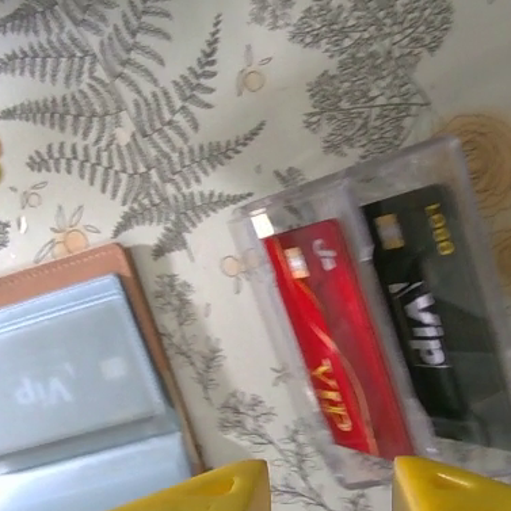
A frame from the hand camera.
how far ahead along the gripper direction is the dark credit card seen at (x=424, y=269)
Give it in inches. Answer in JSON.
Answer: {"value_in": 3.2}
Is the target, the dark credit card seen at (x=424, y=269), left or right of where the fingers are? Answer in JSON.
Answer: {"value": "right"}
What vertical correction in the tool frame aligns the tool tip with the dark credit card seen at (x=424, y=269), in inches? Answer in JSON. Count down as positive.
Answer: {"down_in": -0.2}
